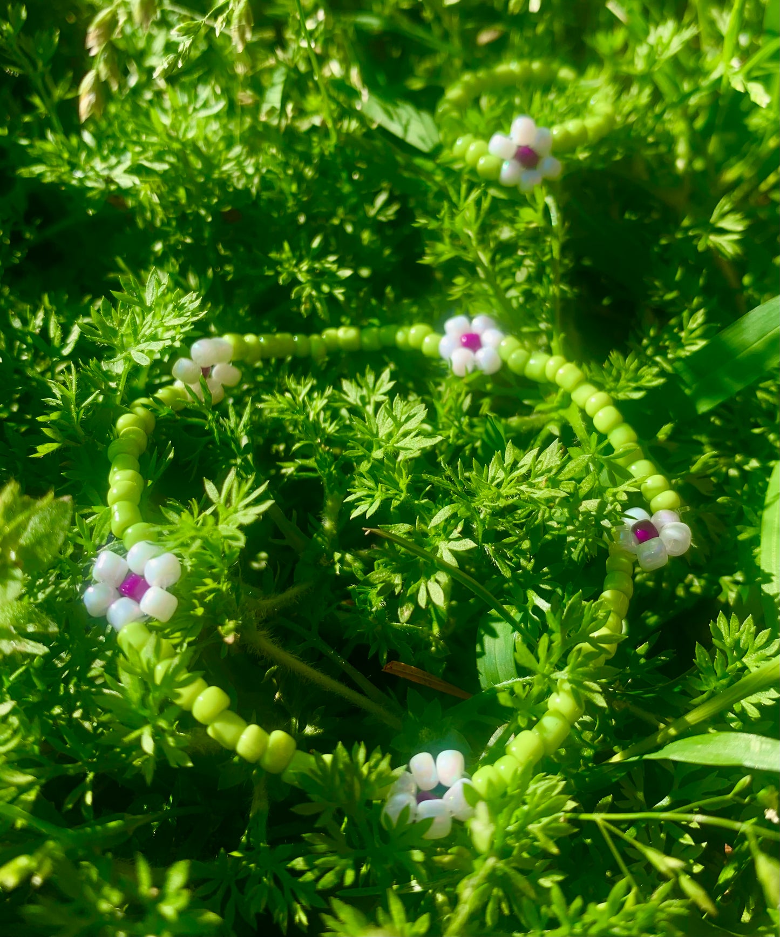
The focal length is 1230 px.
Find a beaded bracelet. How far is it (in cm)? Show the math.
Location: (159, 568)
Opposite edges: (103, 554), (679, 554)
Size in pixels = 679 - 103 = 576 px
Actual size ~ 6.2 cm
Distance from the camera = focal length * actual size / size in pixels = 1230 * 6.2 / 576 = 13.2 cm
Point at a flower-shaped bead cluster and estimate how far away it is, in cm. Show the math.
Location: (133, 586)
Opposite edges: (84, 603), (181, 567)
Size in pixels = sqrt((181 - 84)**2 + (603 - 567)**2) = 103 px
Actual size ~ 1.1 cm
Distance from the camera = focal length * actual size / size in pixels = 1230 * 1.1 / 103 = 13.1 cm
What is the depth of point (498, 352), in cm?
15.5
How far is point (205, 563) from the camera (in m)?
0.126
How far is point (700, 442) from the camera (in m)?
0.156
